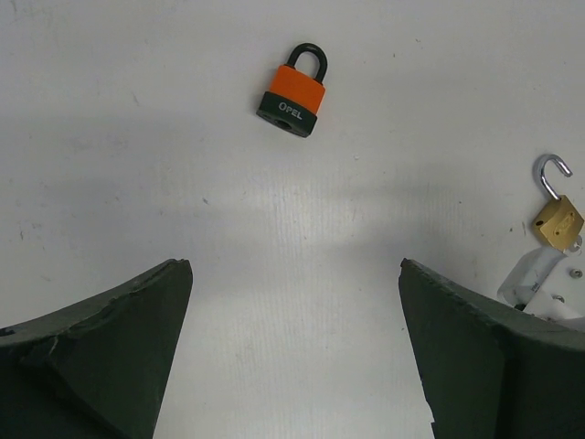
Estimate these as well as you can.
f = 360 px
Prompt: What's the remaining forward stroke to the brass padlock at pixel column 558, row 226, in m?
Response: 0.148 m

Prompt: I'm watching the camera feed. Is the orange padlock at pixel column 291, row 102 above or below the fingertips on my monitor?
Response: above

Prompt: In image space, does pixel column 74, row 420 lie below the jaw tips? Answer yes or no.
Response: yes

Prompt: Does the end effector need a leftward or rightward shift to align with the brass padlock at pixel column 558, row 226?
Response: right

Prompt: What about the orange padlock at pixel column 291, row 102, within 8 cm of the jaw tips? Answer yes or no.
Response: no

